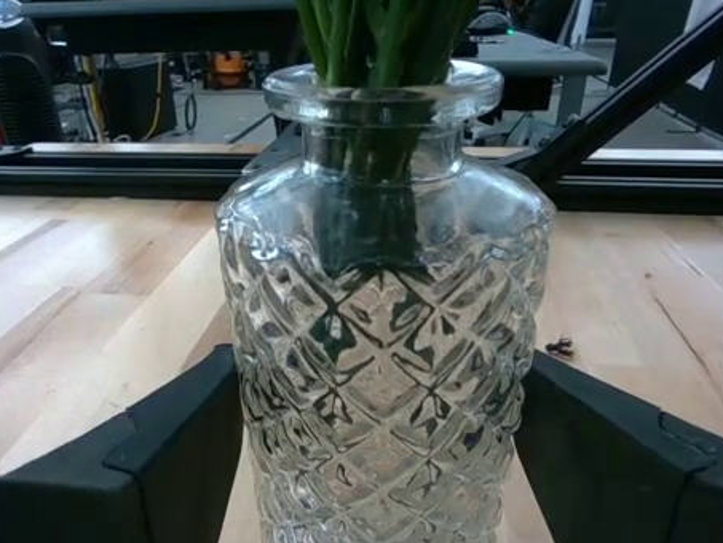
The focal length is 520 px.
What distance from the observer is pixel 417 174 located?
0.242 ft

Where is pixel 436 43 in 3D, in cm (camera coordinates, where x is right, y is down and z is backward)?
(1.0, -3.1, -7.1)

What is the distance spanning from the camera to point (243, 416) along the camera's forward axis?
9.8 cm

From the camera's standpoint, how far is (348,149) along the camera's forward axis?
7.2 centimetres

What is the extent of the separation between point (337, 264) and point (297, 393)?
0.076 ft

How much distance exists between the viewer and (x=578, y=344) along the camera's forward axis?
0.796 feet

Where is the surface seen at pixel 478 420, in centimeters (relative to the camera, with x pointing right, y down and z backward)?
(1.9, 2.5, -8.6)

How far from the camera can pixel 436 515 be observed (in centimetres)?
9.2

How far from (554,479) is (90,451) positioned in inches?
2.82

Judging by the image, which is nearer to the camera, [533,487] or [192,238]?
[533,487]

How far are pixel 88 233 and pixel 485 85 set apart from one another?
356 millimetres

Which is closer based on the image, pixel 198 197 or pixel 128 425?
pixel 128 425

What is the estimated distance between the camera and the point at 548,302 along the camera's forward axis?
27.4cm

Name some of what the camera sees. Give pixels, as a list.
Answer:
- cut-glass vase (383, 320)

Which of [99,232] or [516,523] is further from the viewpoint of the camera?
[99,232]

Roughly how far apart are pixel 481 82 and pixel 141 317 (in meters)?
0.236

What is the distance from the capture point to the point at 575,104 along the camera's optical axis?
2.451 ft

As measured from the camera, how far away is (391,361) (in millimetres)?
76
